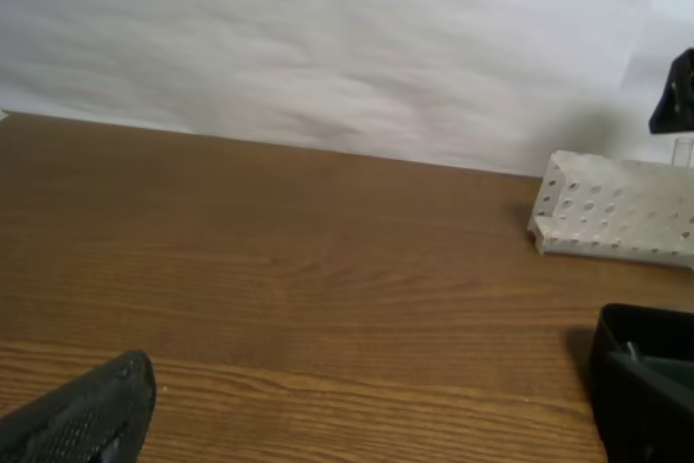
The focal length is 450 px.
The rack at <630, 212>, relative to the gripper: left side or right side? Right
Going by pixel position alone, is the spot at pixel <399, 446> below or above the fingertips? Below
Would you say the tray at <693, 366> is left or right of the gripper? Right
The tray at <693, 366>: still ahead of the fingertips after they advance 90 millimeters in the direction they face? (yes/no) Yes
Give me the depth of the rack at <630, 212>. ~452 millimeters
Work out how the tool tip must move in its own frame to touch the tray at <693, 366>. 240 millimeters right, 188 millimeters down and 204 millimeters forward
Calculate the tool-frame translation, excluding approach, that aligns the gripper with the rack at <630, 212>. 240 millimeters right and 126 millimeters down
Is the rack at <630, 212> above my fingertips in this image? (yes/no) Yes
